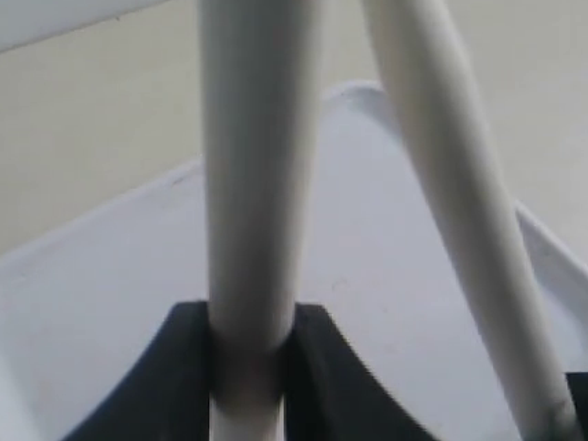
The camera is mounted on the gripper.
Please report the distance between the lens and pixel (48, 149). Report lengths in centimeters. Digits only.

34.6

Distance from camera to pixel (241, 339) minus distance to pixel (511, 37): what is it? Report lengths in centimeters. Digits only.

-32.5

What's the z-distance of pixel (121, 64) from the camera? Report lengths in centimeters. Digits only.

38.2

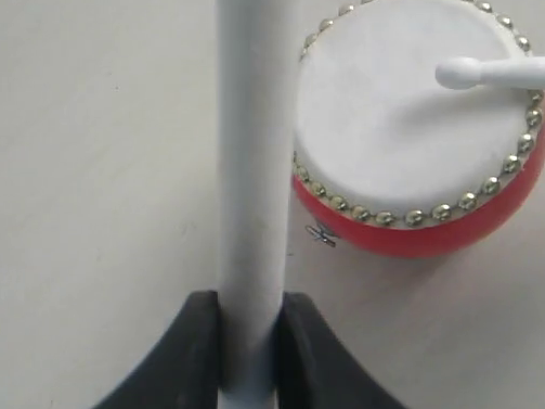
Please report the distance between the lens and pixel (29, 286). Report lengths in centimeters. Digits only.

42.1

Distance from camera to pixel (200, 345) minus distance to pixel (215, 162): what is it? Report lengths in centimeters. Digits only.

-30.5

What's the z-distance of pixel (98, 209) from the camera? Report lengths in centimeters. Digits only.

41.7

